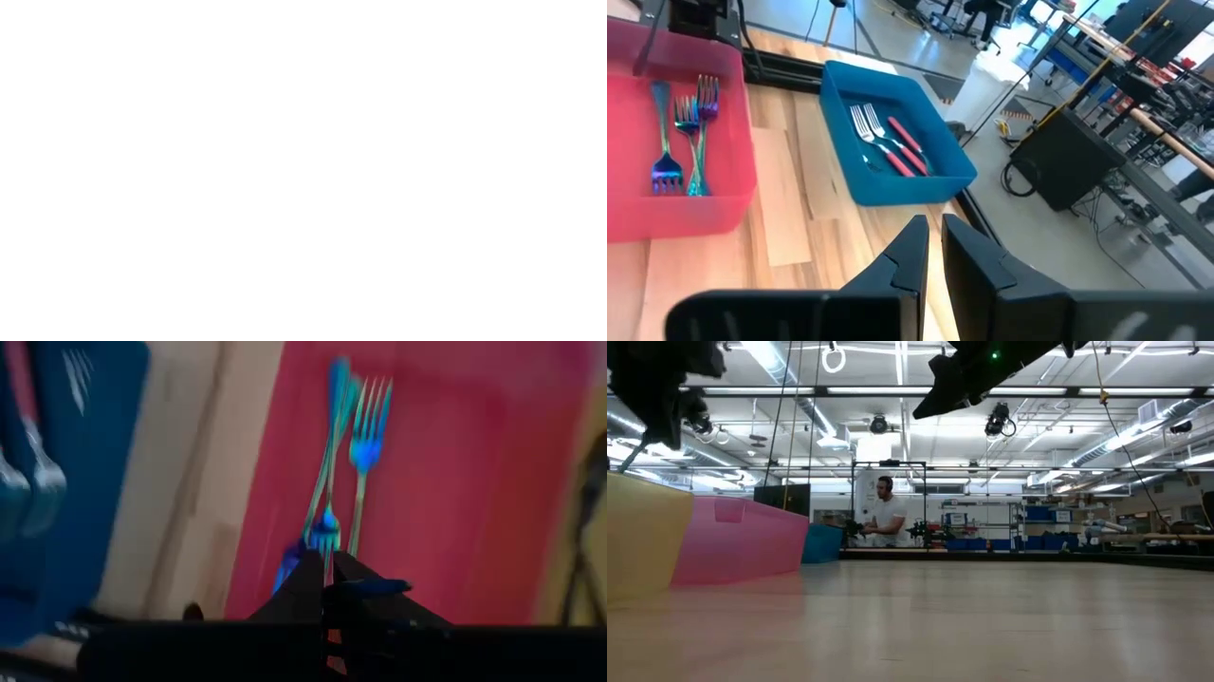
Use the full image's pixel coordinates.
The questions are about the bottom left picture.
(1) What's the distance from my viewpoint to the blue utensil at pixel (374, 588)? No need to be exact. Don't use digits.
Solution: eight centimetres
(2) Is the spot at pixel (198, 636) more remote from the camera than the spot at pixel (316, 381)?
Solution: no
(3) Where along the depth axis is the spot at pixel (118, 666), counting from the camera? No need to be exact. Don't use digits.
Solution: four centimetres
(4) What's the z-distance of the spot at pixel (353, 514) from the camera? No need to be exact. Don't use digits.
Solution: twenty-six centimetres
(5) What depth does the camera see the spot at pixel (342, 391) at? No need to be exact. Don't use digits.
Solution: twenty-six centimetres
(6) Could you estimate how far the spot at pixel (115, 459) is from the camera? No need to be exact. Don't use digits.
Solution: twenty-five centimetres
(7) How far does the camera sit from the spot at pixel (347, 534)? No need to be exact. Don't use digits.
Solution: twenty-six centimetres
